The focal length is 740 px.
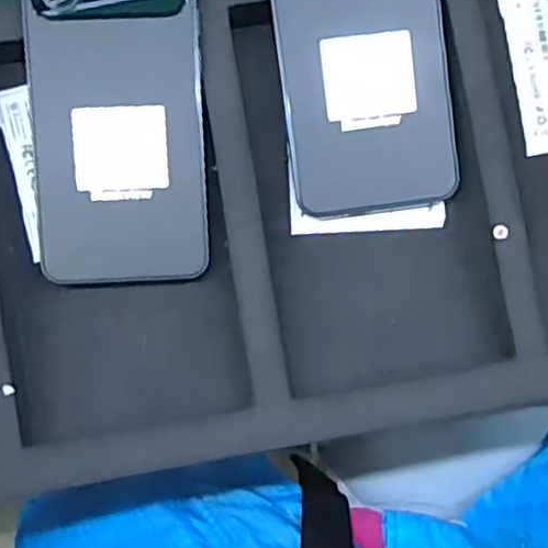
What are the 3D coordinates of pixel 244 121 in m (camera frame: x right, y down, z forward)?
(-0.013, -0.068, 0.340)

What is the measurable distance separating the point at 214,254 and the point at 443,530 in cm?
16.4

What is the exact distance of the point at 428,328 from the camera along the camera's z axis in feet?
1.122

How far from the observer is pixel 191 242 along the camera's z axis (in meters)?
0.337

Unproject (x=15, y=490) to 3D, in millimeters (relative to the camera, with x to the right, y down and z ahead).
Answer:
(-111, 93, 310)

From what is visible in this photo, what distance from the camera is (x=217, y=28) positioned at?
1.126ft

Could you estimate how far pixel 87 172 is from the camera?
336mm

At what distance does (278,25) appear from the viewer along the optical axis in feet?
1.120

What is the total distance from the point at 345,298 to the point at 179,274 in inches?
3.08

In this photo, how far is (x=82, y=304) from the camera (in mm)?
335

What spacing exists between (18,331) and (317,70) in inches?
7.01

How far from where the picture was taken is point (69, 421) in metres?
0.319

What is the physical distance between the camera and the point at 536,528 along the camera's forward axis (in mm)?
498

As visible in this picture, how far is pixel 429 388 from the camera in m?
0.321

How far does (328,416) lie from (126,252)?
0.386 ft

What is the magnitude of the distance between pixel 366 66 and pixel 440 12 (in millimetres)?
42

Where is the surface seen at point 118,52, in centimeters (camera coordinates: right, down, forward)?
(-7.0, -9.8, 33.8)

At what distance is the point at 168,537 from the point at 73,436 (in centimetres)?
15.9
